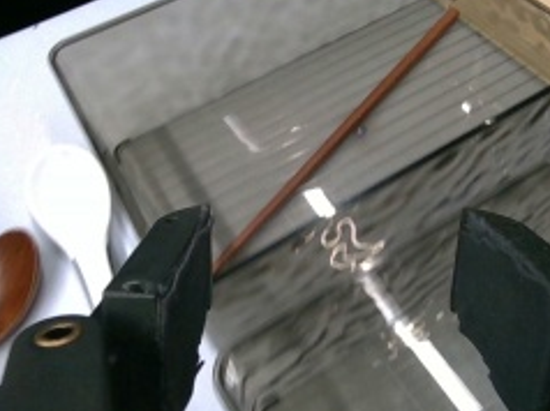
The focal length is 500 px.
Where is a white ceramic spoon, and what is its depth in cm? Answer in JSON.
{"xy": [68, 192], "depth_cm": 27.5}
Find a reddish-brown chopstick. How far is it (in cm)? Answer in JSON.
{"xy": [449, 17], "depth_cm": 33.6}
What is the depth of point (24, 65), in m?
0.357
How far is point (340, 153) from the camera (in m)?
0.283
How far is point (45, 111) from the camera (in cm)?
32.9
